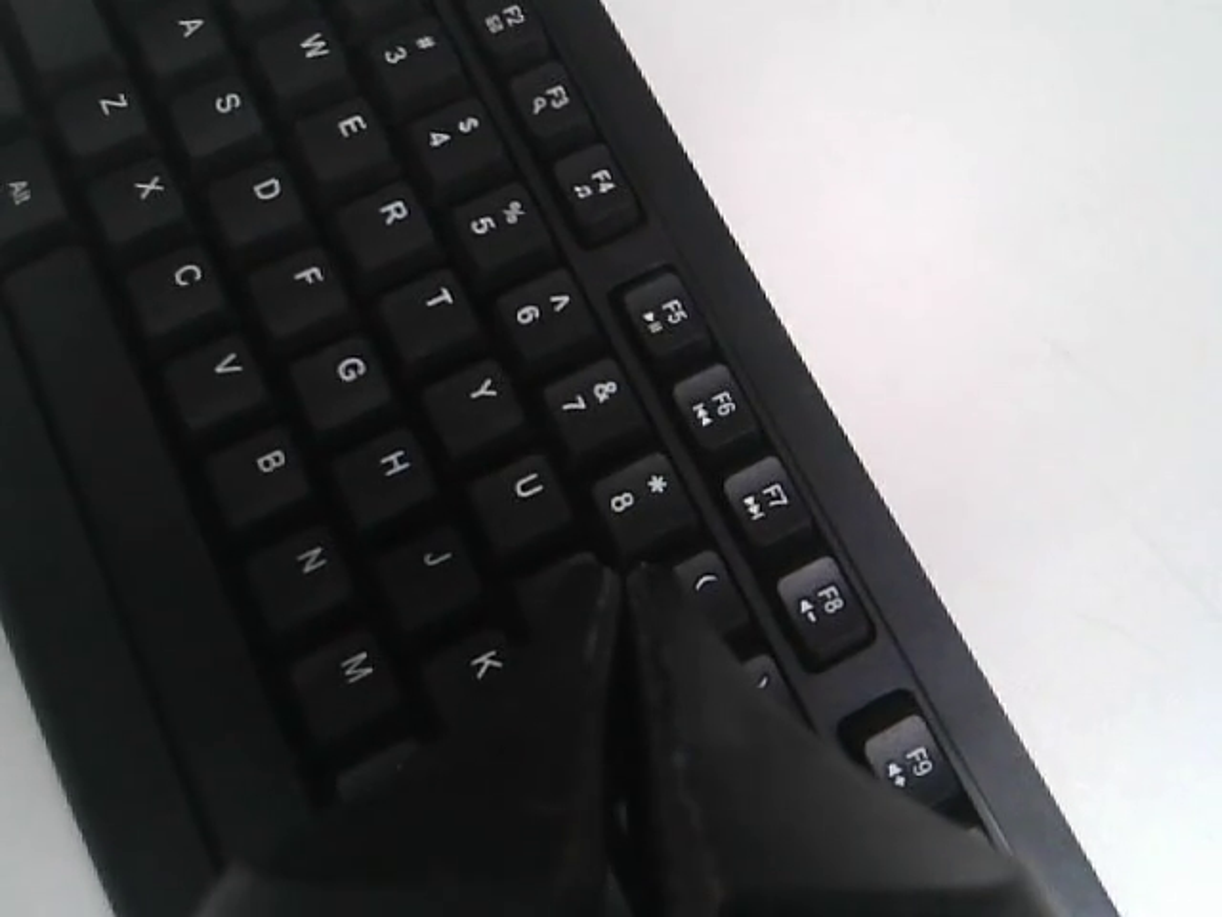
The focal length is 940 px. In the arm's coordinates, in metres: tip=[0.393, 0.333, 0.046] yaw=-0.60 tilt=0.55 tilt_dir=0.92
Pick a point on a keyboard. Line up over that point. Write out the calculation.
Keyboard: pixel (388, 325)
Spot straight below the gripper: (608, 665)
Offset right in the image ~ -0.040 m
Offset up in the image ~ 0.058 m
Image right, in the arm's axes = (cos(yaw), sin(yaw)) = (cos(-0.60), sin(-0.60)) = (0.825, -0.565)
Image up, in the arm's axes = (-sin(yaw), cos(yaw)) = (0.565, 0.825)
Move = offset right * image right + offset up * image up = -0.040 * (0.825, -0.565) + 0.058 * (0.565, 0.825) = (0.000, 0.070) m
New position = tip + move = (0.393, 0.333) + (0.000, 0.070) = (0.393, 0.403) m
Distance to move = sqrt(0.000**2 + 0.070**2) = 0.070 m
Already lined up (within 0.02 m)? 0.070 >= 0.02, so no
